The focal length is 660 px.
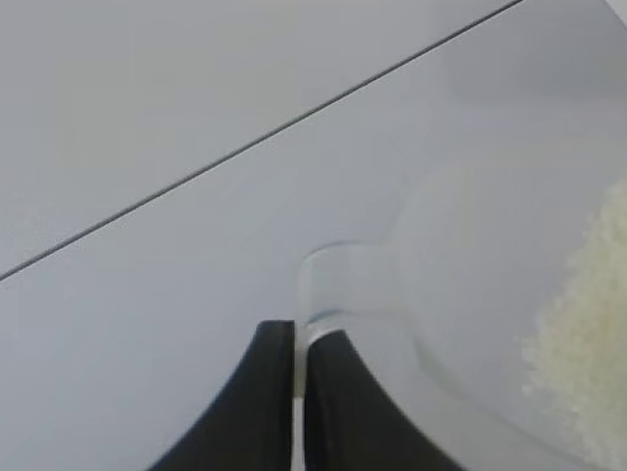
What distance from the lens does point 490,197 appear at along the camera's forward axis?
0.40 meters

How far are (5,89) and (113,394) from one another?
0.700ft

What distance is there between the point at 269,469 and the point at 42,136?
1.297 feet

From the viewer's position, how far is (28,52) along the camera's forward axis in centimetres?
43.8

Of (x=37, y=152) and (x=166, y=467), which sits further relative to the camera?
(x=37, y=152)

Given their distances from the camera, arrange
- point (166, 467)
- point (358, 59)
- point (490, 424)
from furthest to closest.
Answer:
point (358, 59), point (490, 424), point (166, 467)

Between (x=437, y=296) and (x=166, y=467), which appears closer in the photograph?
(x=166, y=467)

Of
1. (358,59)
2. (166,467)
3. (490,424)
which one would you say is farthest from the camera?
(358,59)

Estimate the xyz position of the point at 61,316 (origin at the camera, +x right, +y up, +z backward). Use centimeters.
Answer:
(-14.7, -4.8, -38.8)

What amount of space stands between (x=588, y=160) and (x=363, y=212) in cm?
14.2

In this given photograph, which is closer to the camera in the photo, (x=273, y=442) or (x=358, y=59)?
(x=273, y=442)

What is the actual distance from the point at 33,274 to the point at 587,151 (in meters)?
0.34

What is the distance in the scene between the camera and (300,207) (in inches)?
15.92

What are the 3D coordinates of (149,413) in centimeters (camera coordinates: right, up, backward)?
(-9.2, -10.0, -37.2)

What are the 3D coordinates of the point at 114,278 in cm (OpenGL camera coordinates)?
(-11.8, -2.6, -39.4)

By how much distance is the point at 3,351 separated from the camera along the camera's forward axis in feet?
1.26

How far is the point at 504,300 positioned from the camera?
384mm

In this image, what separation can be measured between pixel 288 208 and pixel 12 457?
208 millimetres

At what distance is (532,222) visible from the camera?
0.40 m

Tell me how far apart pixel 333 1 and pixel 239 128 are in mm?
112

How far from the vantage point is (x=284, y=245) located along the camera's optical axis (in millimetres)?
398

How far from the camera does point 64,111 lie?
0.43 meters

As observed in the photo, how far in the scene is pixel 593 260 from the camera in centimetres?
39.0
